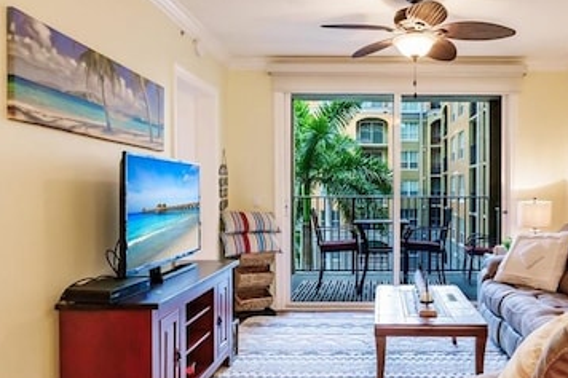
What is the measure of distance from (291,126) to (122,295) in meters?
3.07

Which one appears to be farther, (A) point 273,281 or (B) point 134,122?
(A) point 273,281

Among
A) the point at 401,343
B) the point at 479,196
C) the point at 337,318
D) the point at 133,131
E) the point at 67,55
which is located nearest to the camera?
the point at 67,55

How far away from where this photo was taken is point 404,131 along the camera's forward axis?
5.15m

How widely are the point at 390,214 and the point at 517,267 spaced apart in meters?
1.68

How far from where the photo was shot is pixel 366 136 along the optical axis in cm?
534

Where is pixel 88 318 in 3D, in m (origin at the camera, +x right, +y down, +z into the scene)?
(-0.85, 0.58, 2.32)

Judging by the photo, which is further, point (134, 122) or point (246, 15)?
point (246, 15)

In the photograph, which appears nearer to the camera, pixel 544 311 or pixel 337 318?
pixel 544 311

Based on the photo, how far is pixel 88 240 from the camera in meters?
2.68

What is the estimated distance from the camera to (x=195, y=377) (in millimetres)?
2947

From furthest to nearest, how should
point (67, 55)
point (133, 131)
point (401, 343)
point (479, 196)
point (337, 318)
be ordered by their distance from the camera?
point (479, 196), point (337, 318), point (401, 343), point (133, 131), point (67, 55)

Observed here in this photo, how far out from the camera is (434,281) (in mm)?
5726

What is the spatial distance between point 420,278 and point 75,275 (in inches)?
81.6

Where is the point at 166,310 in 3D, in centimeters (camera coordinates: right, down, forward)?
(-54, 58, 241)

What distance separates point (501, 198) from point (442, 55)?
2166mm

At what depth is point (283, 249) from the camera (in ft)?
16.4

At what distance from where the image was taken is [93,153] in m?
2.69

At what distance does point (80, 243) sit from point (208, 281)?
737 millimetres

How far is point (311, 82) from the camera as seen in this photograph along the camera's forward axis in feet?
16.2

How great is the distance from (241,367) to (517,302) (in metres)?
1.96

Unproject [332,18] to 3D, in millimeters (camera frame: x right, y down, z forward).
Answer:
(385, -1302, 3779)

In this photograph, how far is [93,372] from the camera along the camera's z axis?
2301 mm
